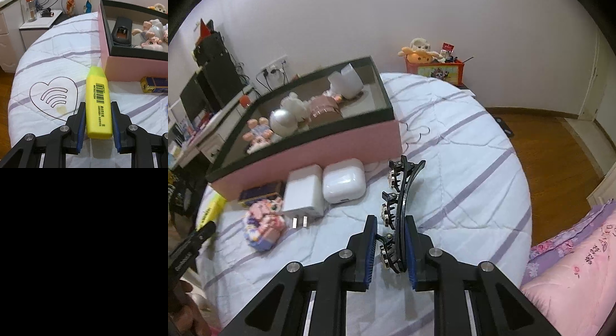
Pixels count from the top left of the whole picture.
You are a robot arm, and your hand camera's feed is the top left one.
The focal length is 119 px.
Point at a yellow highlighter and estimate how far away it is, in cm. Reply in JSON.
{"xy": [99, 100], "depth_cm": 11.3}
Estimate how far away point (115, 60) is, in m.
0.14
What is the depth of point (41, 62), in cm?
17.8
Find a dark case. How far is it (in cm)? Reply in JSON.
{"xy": [122, 31], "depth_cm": 24.9}
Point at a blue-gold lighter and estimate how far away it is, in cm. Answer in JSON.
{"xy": [161, 84], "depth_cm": 16.3}
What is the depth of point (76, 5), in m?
1.04
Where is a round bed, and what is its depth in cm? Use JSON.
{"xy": [54, 56], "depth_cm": 18.9}
